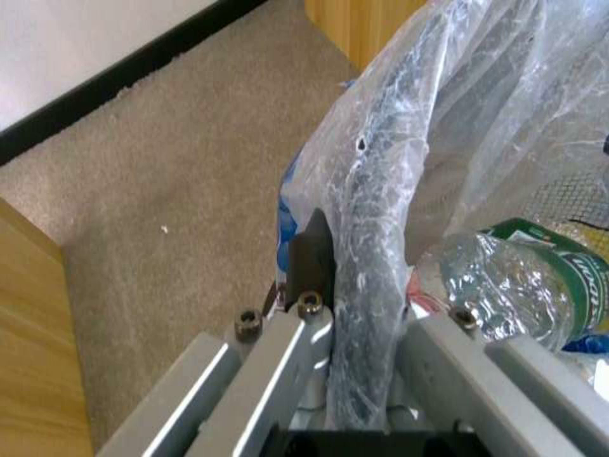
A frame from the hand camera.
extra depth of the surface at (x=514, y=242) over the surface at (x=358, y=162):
5.6 cm
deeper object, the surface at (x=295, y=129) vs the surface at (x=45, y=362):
The surface at (x=295, y=129)
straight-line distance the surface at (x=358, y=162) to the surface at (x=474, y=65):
7.9 cm
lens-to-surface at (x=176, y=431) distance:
6.6 cm
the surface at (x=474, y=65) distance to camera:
13.7 cm
